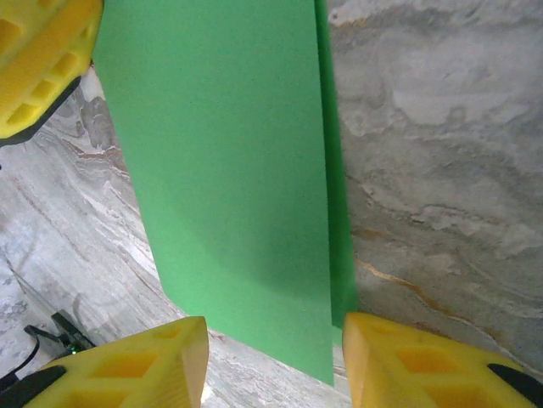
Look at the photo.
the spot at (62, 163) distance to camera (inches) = 7.6
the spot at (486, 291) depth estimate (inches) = 2.7
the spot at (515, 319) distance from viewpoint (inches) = 2.7
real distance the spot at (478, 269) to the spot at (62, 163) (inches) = 8.3
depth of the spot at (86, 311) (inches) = 13.4
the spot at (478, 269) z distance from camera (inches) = 2.7
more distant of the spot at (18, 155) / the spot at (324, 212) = spot at (18, 155)
